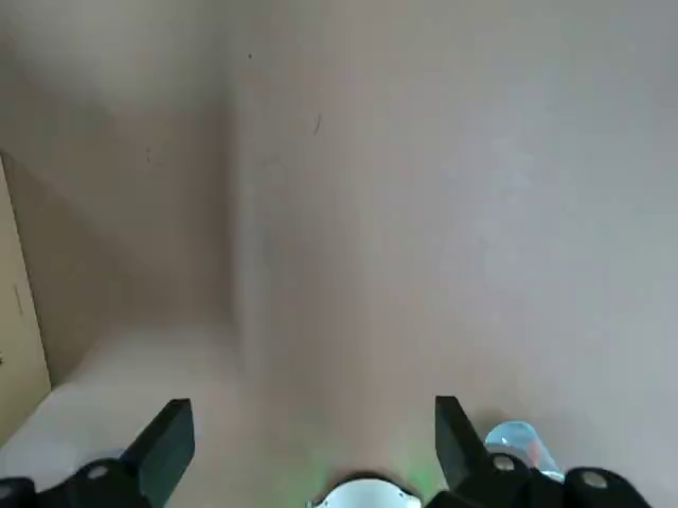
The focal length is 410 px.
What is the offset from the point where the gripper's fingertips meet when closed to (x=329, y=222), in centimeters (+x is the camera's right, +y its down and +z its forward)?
(-0.4, -9.5, 35.1)

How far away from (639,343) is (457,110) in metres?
0.432

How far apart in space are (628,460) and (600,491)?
76.6 cm

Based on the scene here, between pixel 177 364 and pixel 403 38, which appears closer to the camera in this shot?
pixel 403 38

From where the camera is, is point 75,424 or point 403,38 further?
point 75,424

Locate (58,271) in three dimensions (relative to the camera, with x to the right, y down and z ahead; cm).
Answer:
(-35.9, 2.0, 51.8)

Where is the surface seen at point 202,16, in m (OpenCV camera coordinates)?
(-0.141, -0.247, 0.418)

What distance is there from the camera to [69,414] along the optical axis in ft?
1.969

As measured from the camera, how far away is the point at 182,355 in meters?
0.571

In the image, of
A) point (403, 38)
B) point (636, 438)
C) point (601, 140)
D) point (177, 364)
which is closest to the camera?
point (403, 38)

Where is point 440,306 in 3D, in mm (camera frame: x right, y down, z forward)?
(134, 68, 553)

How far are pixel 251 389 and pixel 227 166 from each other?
0.324 m

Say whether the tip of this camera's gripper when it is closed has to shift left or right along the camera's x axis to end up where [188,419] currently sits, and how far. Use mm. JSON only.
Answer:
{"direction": "left", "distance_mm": 48}

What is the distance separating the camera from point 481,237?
0.518 m

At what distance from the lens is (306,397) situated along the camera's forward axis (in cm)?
60.6

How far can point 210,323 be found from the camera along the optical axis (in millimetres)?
554

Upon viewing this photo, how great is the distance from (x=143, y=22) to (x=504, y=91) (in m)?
0.392

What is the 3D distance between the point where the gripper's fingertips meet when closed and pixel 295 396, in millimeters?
477

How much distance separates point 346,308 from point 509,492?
1.533ft

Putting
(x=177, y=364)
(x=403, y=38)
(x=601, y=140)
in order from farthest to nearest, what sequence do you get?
1. (x=177, y=364)
2. (x=601, y=140)
3. (x=403, y=38)

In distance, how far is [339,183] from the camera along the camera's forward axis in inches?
19.17

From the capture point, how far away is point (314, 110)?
0.455m

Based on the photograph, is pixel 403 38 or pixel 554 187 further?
pixel 554 187

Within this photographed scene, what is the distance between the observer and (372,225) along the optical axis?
508 millimetres

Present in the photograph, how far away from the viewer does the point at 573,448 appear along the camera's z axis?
650 millimetres

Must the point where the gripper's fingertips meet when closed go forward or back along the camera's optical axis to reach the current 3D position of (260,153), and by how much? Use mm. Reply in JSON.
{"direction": "forward", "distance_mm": 316}

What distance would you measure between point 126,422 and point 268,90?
52.1 centimetres
